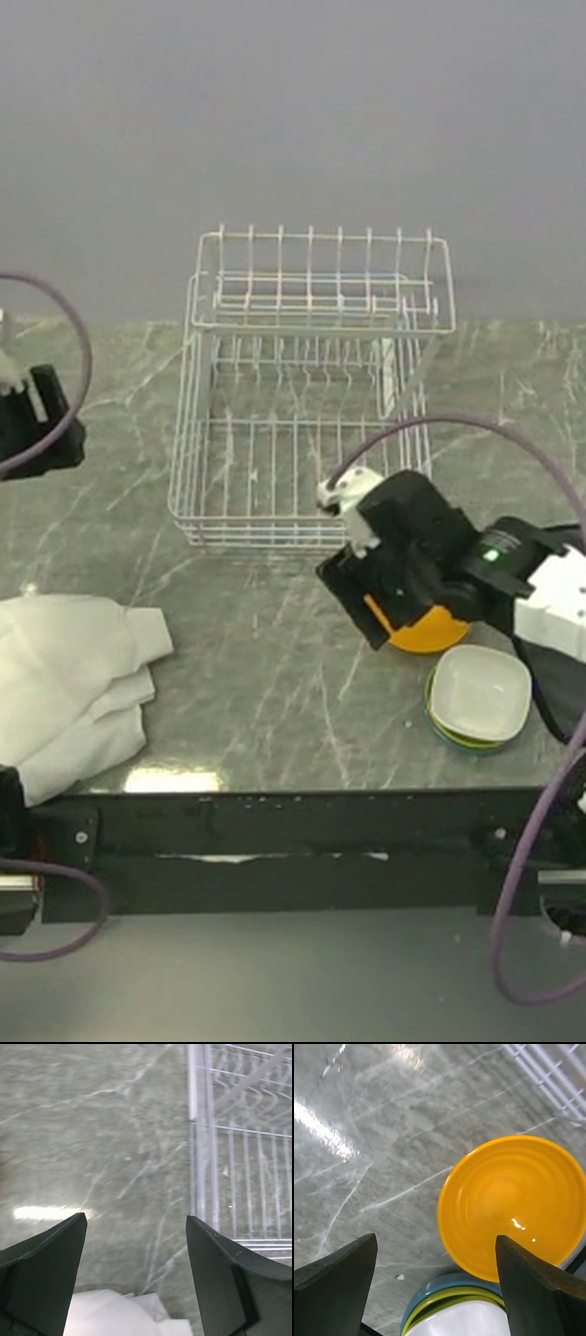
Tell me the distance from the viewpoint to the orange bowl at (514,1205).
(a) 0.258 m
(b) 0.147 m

a

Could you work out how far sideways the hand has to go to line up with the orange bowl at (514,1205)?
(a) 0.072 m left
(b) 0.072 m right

b

